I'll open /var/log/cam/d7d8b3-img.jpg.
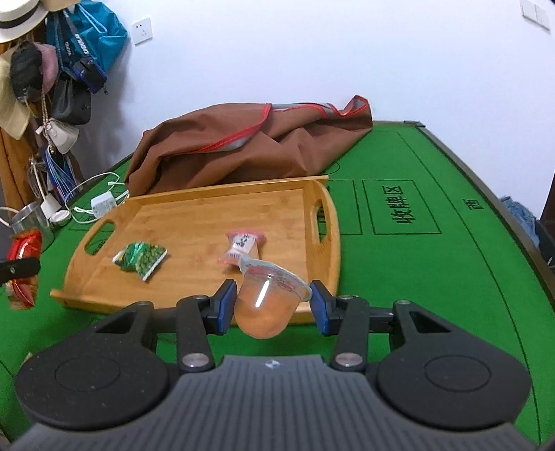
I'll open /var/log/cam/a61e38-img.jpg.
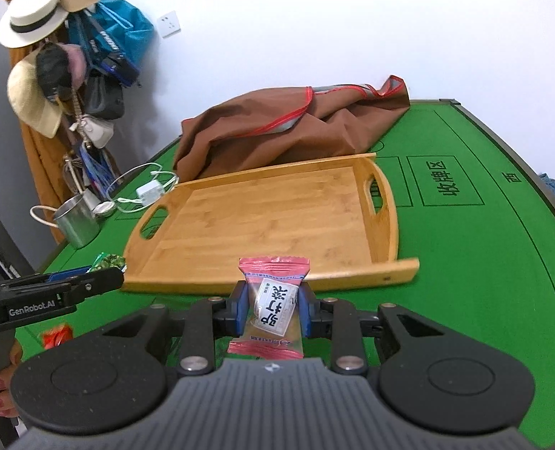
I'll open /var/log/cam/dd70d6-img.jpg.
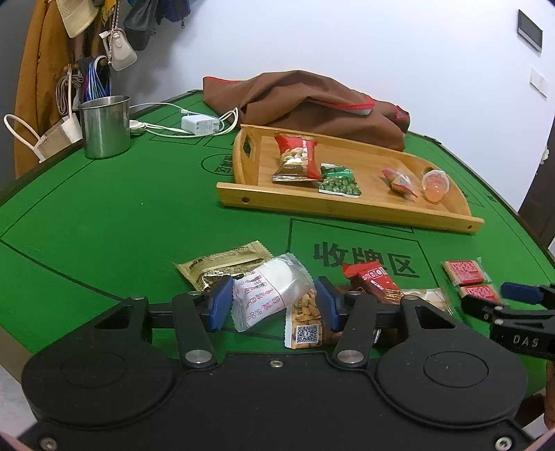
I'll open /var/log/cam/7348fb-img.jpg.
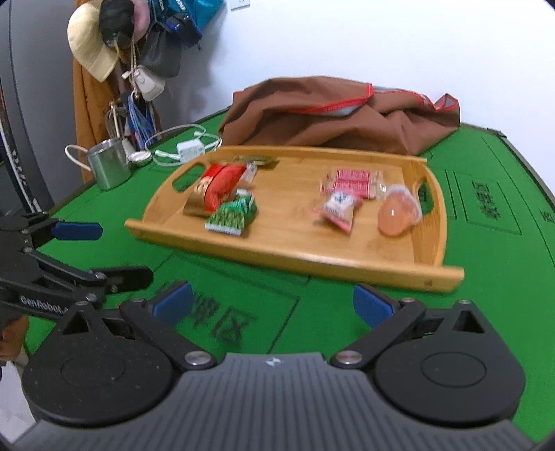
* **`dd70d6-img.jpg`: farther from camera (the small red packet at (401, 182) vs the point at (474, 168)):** the point at (474, 168)
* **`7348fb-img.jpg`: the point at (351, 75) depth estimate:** 72.0 cm
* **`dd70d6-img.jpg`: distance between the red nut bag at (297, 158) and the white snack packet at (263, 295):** 20.9 cm
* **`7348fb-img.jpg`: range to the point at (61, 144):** 89.8 cm
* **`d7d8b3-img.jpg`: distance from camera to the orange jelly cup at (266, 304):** 13.0 cm
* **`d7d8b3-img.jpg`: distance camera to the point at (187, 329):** 7.2 cm
